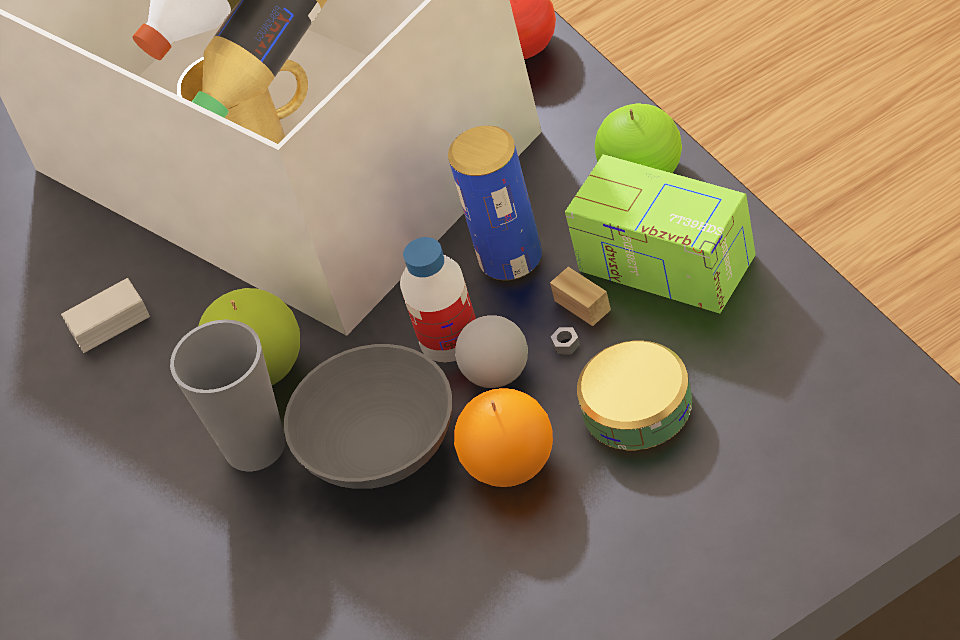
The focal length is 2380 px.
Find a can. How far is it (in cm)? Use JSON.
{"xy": [495, 202], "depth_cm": 186.0}
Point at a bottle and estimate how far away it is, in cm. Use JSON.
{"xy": [252, 50], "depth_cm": 195.7}
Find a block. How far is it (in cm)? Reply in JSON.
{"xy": [580, 296], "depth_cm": 187.9}
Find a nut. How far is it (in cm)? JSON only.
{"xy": [563, 335], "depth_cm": 188.1}
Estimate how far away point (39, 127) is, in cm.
204.9
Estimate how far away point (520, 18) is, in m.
2.05
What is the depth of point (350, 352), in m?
1.86
